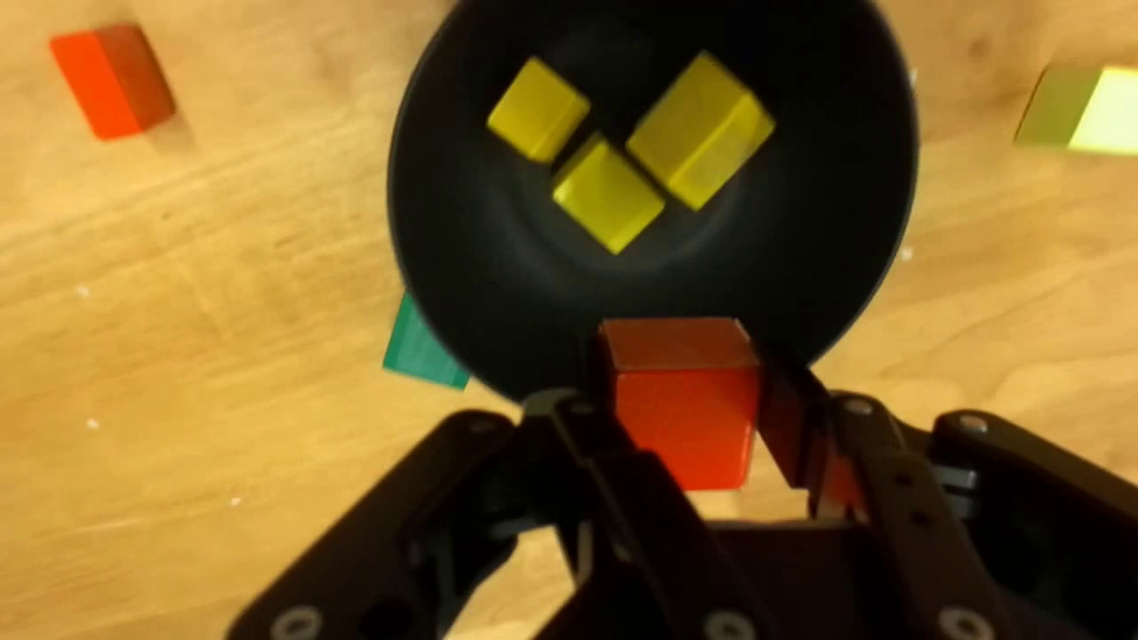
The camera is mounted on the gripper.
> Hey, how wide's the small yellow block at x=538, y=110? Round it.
1 inch
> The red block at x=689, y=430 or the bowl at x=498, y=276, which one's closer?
The red block
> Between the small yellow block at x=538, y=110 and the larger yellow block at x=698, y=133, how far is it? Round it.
2 inches
